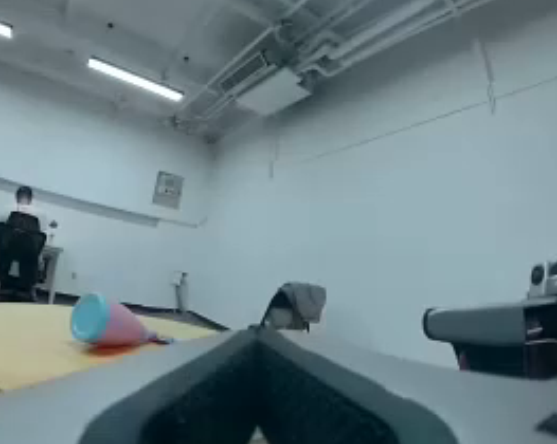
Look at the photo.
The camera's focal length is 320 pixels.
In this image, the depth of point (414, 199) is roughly 262.5 cm.
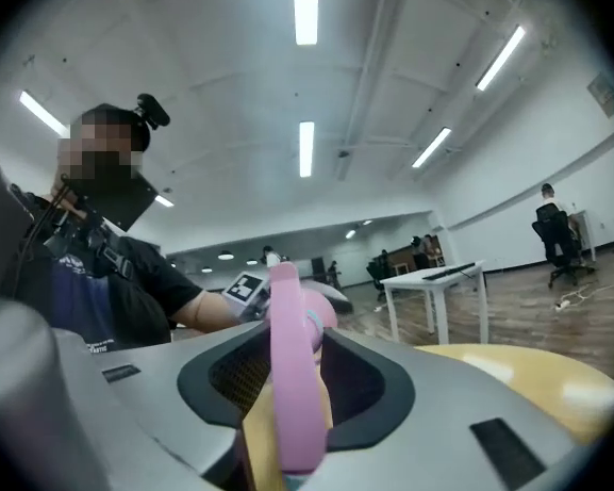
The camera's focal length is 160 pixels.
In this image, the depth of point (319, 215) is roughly 439.7 cm.
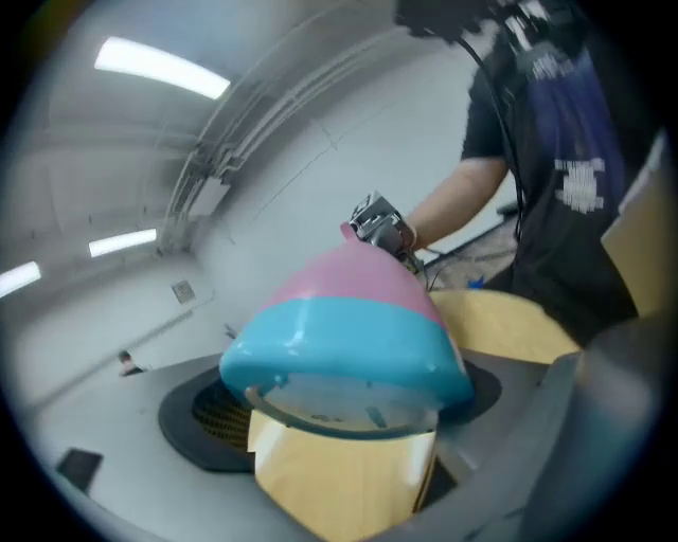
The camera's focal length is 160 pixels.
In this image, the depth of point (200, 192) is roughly 209.0 cm.
